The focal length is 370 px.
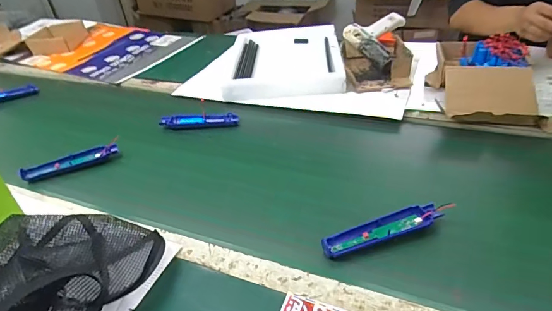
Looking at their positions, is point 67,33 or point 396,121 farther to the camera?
point 67,33

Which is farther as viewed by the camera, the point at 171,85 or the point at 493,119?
the point at 171,85

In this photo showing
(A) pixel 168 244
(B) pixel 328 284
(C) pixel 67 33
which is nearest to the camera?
(B) pixel 328 284

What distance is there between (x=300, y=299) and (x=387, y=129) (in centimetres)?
45.0

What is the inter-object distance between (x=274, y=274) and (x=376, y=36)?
73.1 cm

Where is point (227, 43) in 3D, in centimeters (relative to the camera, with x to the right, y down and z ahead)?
(-16.4, -37.3, 124.6)

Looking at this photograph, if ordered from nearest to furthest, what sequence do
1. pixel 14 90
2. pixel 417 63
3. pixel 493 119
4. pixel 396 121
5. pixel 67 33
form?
pixel 493 119
pixel 396 121
pixel 417 63
pixel 14 90
pixel 67 33

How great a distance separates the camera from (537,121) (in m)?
0.670

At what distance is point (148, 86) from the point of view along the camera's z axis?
100.8cm

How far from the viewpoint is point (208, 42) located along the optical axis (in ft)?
4.115

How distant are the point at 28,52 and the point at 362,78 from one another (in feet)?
3.907

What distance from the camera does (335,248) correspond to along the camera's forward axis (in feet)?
1.630

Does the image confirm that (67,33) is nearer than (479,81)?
No

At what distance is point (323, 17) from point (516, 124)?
2111 millimetres

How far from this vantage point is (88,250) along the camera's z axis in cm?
46.9

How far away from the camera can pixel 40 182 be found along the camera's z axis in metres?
0.722

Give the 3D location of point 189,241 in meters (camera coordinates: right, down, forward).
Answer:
(-0.124, 0.123, 0.537)

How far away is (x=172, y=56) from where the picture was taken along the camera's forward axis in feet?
3.871

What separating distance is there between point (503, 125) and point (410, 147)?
166 millimetres

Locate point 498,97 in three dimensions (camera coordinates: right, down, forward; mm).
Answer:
(440, -114, 737)

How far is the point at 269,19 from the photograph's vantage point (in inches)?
101.46

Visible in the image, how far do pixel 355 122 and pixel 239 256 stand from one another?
0.412 metres

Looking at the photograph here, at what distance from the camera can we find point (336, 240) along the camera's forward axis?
19.86 inches
